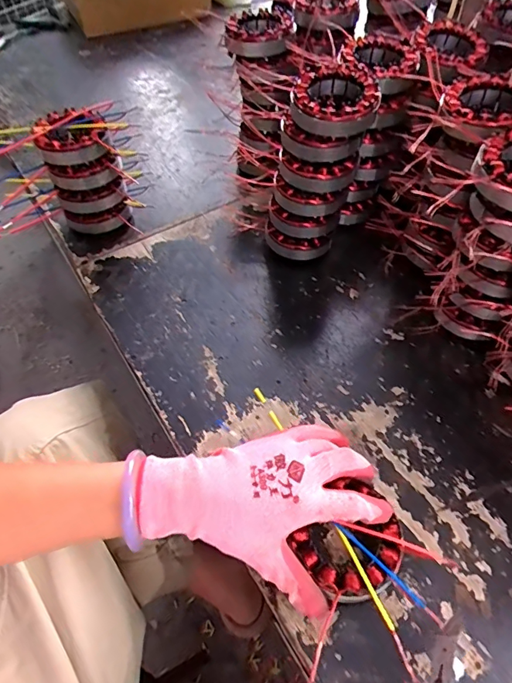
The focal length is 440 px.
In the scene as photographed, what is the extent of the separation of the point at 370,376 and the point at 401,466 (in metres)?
0.100

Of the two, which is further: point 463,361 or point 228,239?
point 228,239

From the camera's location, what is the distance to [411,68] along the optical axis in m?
0.467

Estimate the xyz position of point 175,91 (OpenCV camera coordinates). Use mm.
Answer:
(-157, -488, 859)

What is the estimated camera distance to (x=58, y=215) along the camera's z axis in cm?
61.5

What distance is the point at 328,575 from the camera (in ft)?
1.051

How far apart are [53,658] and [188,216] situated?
1.683ft

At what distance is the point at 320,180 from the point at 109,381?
0.895 meters

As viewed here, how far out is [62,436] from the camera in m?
0.445

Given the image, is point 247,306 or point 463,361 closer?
point 463,361

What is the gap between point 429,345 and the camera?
486mm

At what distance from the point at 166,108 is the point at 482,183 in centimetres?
66.3

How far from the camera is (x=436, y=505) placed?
382mm

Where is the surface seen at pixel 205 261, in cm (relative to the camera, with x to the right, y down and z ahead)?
(-6.6, -10.4, 57.0)

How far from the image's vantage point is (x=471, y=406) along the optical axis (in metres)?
0.441

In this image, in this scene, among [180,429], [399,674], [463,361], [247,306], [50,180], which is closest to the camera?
[399,674]

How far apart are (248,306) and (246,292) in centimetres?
2.3

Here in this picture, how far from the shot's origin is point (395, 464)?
404mm

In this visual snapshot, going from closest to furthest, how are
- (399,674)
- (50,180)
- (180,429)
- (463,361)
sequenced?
1. (399,674)
2. (180,429)
3. (463,361)
4. (50,180)

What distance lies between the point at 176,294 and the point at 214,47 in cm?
31.9

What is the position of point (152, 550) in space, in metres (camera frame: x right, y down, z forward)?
(-0.116, 0.234, 0.493)

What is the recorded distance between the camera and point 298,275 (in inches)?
21.68

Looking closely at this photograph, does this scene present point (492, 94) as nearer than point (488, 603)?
No
